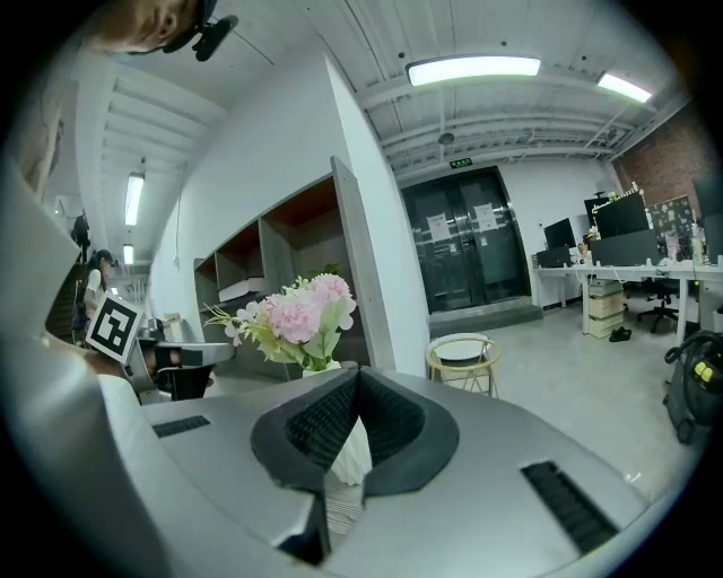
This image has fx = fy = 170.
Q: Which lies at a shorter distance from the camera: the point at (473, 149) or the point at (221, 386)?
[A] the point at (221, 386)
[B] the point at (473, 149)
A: A
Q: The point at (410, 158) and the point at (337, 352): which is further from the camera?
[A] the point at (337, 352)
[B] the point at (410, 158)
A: B
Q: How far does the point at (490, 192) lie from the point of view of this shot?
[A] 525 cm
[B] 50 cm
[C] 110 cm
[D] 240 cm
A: D
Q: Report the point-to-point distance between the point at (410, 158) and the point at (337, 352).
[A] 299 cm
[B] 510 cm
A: A
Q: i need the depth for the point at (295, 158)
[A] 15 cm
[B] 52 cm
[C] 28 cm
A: B
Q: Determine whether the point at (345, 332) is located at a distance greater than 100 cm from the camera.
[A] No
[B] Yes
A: A
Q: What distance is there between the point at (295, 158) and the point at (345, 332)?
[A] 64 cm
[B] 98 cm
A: A
